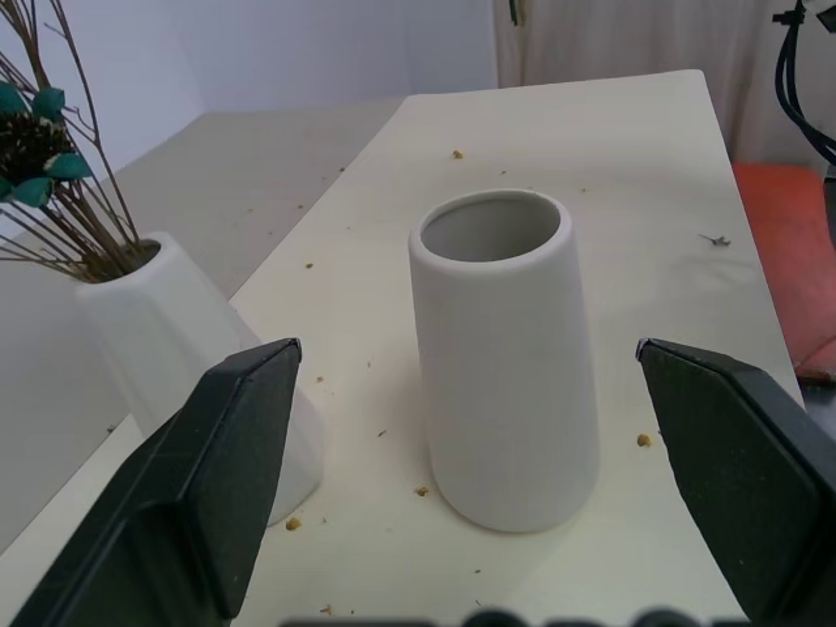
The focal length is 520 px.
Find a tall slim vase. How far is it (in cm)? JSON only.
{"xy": [498, 294], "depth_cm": 15.8}
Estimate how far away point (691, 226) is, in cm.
38.6
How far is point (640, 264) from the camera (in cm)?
35.9
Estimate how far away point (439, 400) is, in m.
0.20
